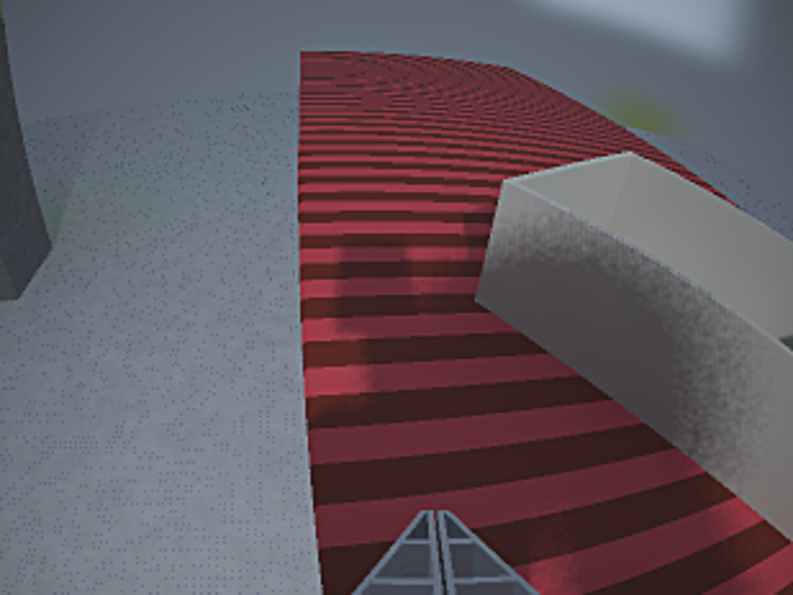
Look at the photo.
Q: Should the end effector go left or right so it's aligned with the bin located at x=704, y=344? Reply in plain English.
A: Right, no doubt.
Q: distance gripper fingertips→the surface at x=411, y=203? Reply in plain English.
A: 10.4 inches in a straight line.
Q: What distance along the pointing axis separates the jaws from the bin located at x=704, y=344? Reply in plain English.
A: Roughly 2.3 inches ahead of the tips.
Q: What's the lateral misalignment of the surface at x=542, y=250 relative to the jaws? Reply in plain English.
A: That's 2.2 inches right.
